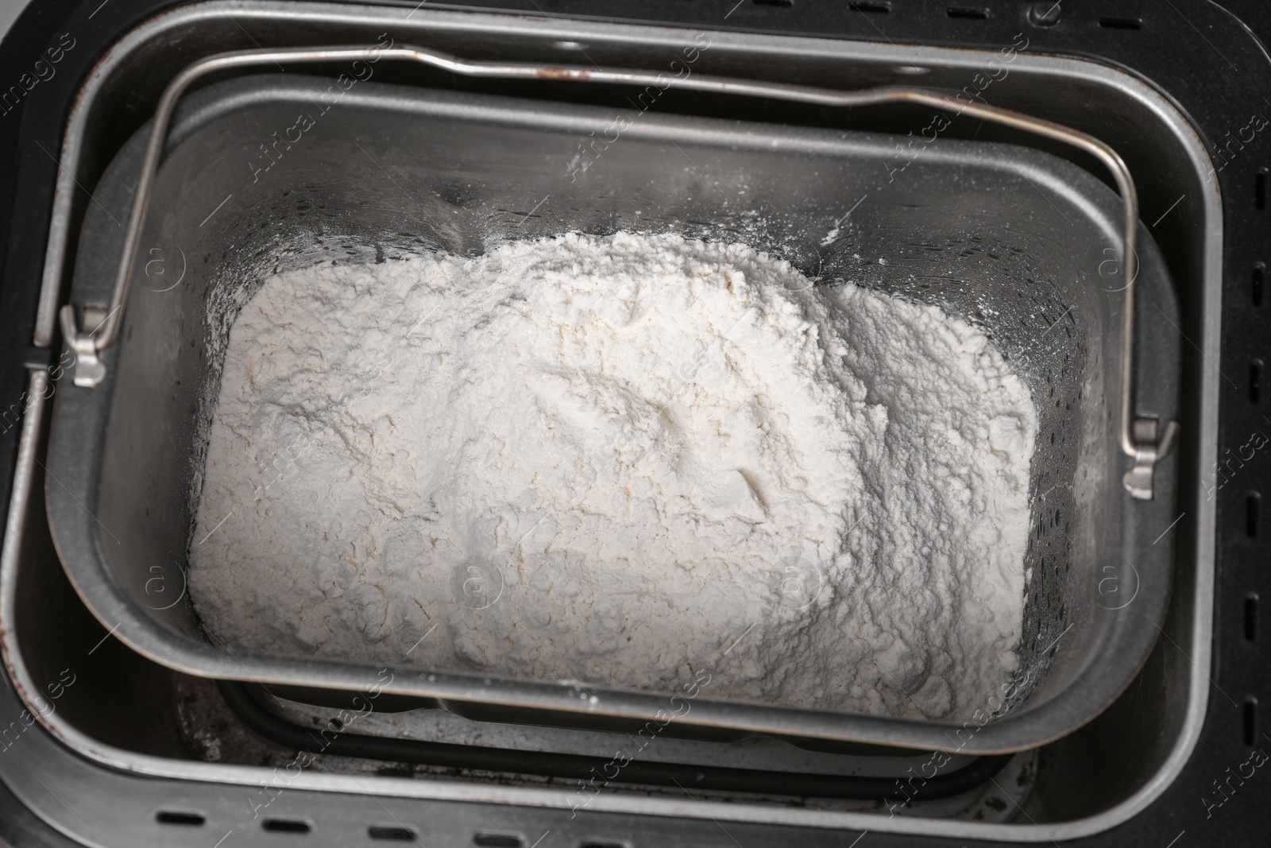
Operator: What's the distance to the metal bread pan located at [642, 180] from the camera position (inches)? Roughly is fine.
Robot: It's 10 in away.
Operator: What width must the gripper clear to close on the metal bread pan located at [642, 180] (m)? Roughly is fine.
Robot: 0.12 m or so.
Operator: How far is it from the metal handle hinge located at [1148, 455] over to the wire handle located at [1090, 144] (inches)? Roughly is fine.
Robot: Estimated: 2 in.
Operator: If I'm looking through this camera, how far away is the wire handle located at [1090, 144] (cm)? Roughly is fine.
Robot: The depth is 24 cm.
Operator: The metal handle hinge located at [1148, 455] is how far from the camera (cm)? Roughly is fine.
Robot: Roughly 23 cm from the viewpoint.
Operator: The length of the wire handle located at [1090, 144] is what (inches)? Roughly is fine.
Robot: I'd guess 7 in.
